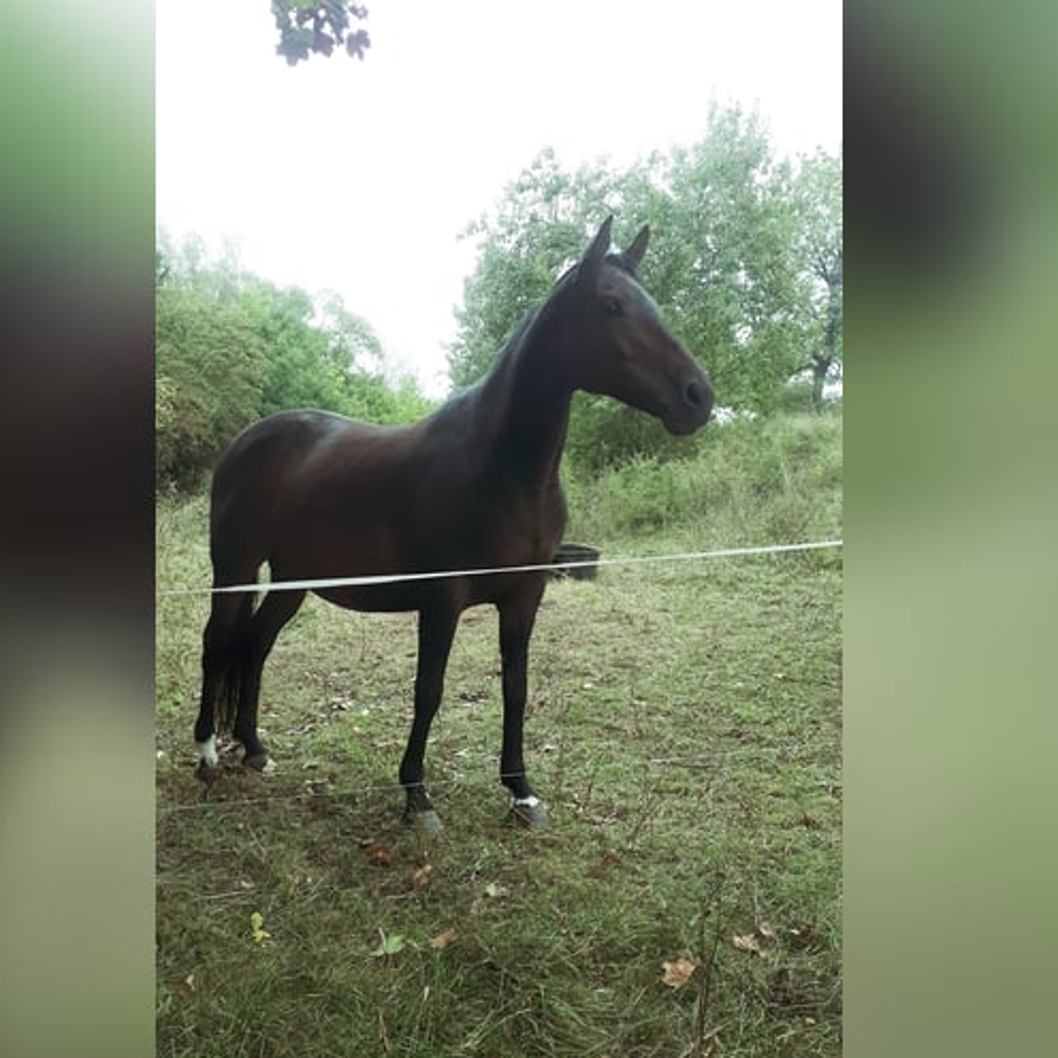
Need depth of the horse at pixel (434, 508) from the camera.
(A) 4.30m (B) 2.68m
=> (A) 4.30m
